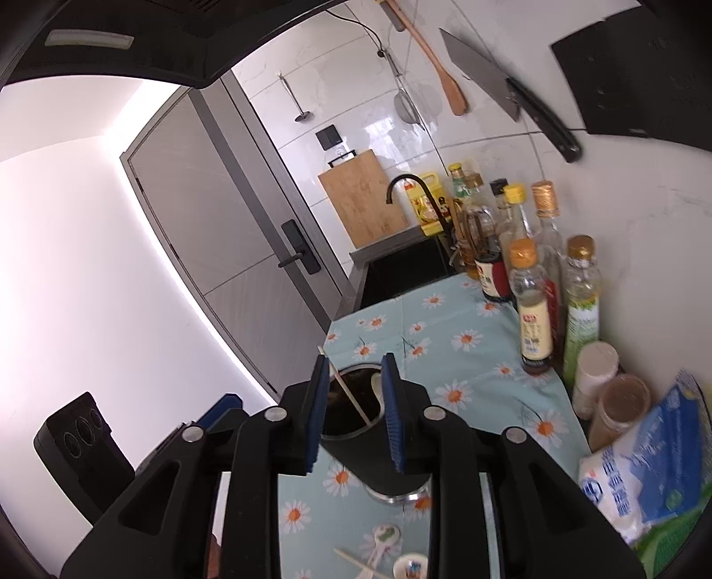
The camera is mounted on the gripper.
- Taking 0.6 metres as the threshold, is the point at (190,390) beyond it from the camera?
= yes
